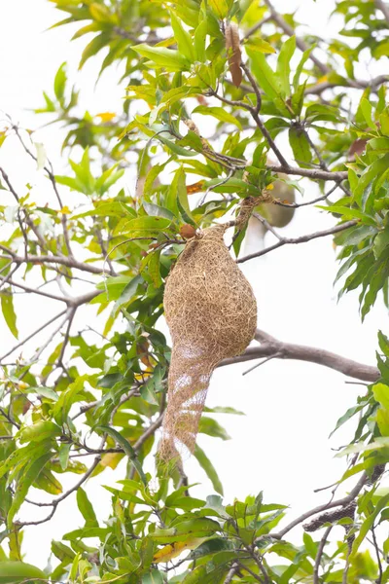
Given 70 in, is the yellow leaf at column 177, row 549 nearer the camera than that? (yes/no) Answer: No
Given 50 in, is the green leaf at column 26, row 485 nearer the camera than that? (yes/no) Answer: No
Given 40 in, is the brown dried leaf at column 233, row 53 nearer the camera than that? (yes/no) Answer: No
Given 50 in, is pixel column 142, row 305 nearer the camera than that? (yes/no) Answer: No
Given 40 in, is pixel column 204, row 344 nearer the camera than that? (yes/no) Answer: No
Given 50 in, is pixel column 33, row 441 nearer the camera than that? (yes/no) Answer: No
